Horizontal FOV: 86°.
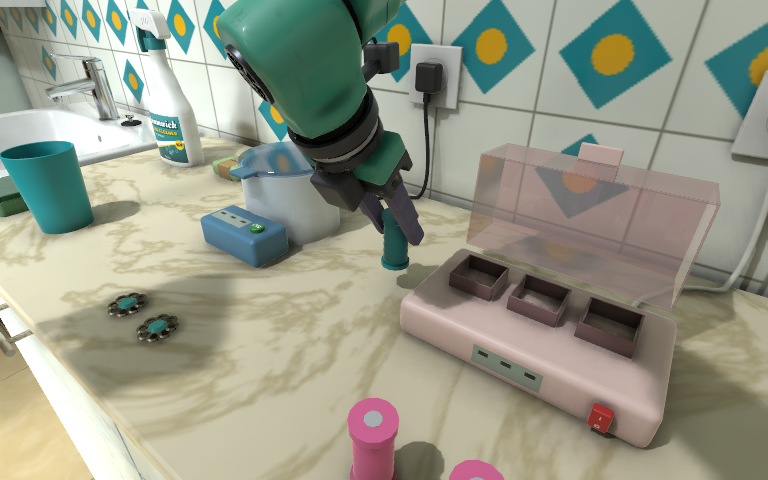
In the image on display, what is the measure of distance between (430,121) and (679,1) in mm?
326

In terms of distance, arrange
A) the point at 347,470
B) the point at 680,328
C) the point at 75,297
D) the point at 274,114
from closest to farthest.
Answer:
the point at 347,470 < the point at 680,328 < the point at 75,297 < the point at 274,114

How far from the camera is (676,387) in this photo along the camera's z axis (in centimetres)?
35.4

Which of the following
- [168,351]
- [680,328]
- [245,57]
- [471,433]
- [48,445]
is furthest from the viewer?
[48,445]

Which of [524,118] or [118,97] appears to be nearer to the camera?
[524,118]

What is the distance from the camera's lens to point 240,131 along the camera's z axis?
3.108 ft

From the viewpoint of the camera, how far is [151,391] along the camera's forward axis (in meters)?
0.343

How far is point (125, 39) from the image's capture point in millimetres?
1084

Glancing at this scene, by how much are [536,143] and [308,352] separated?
1.337 feet

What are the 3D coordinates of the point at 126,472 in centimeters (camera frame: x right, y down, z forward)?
(-34.0, 30.7, 54.3)

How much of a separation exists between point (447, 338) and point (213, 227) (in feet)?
1.076

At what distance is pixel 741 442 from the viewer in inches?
12.20

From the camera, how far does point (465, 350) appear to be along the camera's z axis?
0.365 m

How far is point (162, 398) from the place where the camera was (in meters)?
0.338

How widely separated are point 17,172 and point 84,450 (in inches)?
24.48

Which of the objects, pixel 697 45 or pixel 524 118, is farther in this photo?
pixel 524 118

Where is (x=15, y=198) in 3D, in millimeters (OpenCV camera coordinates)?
(-550, -62, 614)

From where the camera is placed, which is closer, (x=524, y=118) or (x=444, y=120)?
(x=524, y=118)

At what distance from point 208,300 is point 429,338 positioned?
9.60 inches

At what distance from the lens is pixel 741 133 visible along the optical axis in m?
0.427

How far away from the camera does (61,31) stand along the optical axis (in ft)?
4.228

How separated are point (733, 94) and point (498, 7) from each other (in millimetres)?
278

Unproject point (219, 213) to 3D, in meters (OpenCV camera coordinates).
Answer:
(-0.217, -0.035, 0.542)
